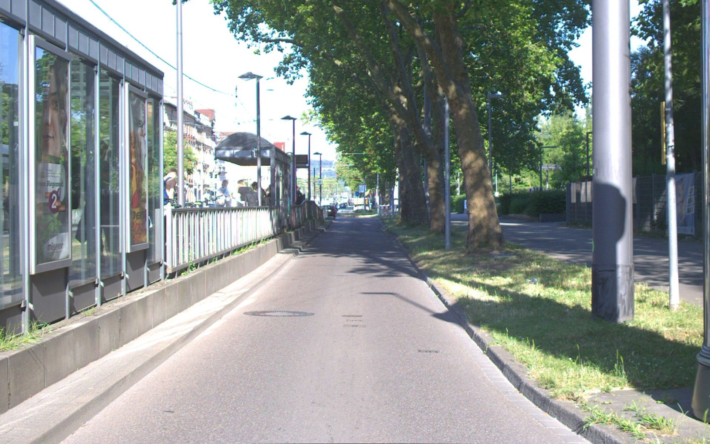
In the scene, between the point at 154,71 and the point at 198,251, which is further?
the point at 198,251

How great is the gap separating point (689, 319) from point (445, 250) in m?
20.4

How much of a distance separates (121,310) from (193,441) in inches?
172

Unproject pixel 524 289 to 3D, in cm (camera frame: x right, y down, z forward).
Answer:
(290, 121, 2130)

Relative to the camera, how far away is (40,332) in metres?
9.68

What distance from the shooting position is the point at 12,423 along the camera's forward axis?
26.8ft

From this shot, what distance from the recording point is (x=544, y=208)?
66869 millimetres

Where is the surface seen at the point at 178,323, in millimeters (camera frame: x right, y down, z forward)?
(-2074, 1259, 15077)

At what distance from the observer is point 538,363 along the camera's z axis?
12.0 metres

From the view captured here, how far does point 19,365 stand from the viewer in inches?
339

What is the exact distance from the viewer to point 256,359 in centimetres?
1284

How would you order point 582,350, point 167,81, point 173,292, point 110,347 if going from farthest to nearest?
point 167,81
point 173,292
point 582,350
point 110,347

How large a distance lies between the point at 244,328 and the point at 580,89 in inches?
1782

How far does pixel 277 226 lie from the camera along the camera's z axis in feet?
113

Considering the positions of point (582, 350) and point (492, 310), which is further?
point (492, 310)

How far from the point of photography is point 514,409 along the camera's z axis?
9.92m

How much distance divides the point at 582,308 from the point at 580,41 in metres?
43.6

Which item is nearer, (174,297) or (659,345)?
(659,345)

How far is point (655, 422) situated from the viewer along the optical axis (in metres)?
8.47

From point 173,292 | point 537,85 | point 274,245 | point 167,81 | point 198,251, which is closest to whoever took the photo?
point 173,292

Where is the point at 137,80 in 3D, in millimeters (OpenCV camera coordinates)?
(-2417, -1524, 14228)

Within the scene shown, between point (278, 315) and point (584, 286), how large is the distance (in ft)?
18.0

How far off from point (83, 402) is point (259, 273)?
17.0m
